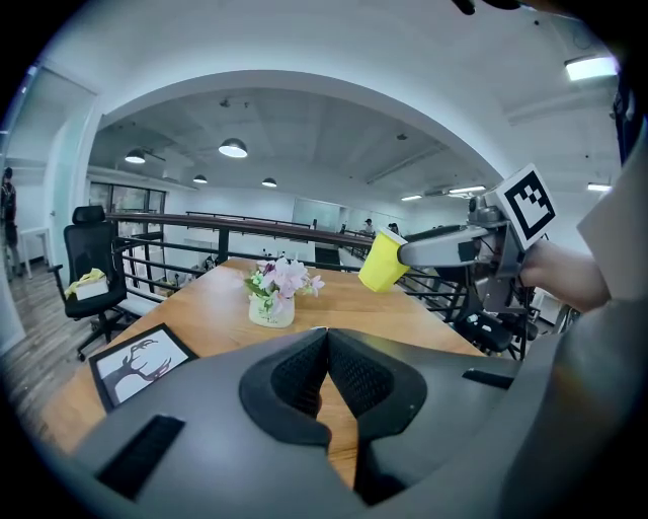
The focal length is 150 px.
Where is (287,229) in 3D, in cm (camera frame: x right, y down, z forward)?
(-25.2, -18.6, 99.9)

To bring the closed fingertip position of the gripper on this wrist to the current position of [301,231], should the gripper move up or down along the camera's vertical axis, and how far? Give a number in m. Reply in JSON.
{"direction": "up", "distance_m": 0.228}

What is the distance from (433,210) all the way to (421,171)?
1.69 meters

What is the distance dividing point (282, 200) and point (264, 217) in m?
0.98

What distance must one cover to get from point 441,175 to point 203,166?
813.6 centimetres

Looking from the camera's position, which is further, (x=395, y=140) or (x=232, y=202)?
(x=232, y=202)

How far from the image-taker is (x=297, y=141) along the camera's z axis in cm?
367.5

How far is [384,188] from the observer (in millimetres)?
5518

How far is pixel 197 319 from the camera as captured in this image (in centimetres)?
31.6

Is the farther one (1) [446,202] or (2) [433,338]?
(1) [446,202]

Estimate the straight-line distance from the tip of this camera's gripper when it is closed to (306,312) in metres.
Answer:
0.39

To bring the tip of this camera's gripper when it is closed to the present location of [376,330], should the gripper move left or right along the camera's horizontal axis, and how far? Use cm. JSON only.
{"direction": "right", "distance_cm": 14.9}

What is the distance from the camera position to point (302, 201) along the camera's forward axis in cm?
559.8

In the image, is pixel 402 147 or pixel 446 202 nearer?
pixel 402 147

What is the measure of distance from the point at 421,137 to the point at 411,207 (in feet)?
11.03

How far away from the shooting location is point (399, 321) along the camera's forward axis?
49.7 cm

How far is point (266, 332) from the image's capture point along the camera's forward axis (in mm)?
347

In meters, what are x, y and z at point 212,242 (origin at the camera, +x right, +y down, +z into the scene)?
(-4.571, -0.594, 5.397)

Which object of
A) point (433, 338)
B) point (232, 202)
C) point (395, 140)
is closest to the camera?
point (433, 338)

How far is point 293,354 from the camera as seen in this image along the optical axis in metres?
0.07

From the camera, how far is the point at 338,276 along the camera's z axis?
0.89 m

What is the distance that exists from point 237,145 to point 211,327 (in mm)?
2914

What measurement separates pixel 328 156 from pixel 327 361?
538.7 cm

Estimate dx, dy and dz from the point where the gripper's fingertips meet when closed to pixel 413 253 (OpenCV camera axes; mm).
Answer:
(84, -57, 37)

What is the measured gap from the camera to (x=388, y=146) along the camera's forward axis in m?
3.35

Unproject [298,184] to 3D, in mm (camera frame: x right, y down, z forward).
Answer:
(-972, -2650, 5255)

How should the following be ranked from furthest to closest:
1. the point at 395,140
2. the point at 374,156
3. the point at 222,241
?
the point at 374,156
the point at 395,140
the point at 222,241
